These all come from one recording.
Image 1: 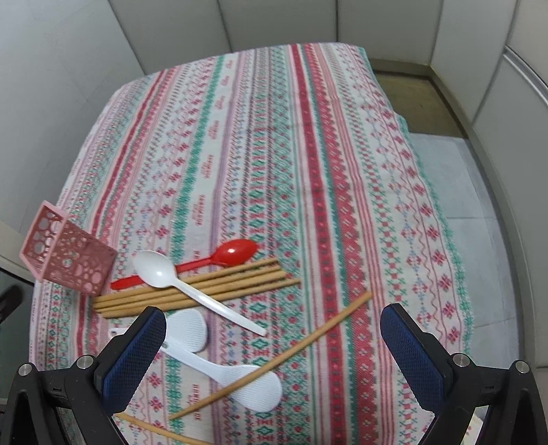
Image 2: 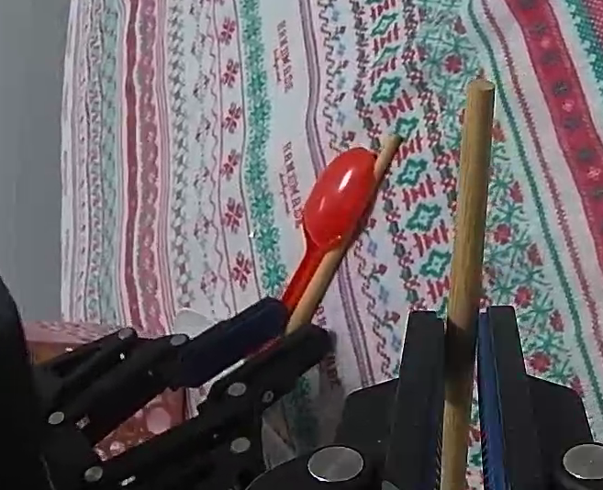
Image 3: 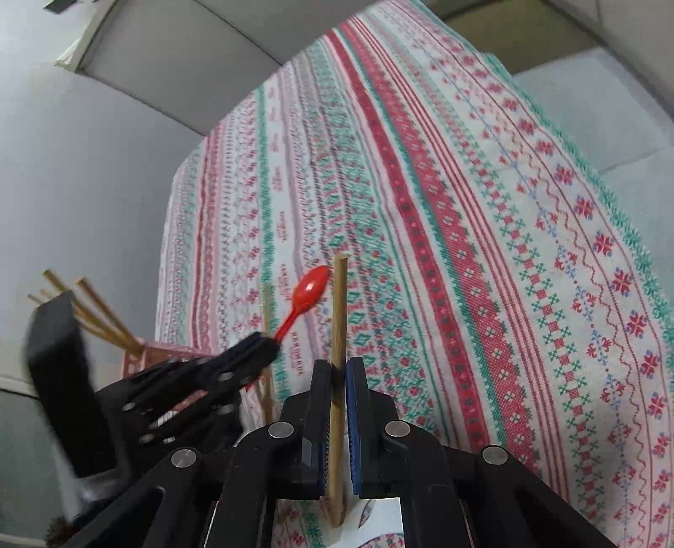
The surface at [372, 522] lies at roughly 173 millimeters from the camera.
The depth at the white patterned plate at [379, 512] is 173 millimeters.
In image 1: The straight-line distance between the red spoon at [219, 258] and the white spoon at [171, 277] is 57 millimeters.
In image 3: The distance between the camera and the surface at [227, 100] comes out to 791 millimeters.
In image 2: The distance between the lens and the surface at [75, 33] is 546 millimeters.
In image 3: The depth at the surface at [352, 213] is 256 millimeters.
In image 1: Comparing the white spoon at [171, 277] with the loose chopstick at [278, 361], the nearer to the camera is the loose chopstick.
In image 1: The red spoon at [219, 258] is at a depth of 245 millimeters.
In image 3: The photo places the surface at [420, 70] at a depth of 248 millimeters.
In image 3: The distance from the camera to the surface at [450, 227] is 202 millimeters.
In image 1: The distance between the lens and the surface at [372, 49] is 683 millimeters.
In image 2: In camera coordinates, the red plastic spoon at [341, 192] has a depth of 253 millimeters.
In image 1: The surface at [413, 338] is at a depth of 73 millimeters.
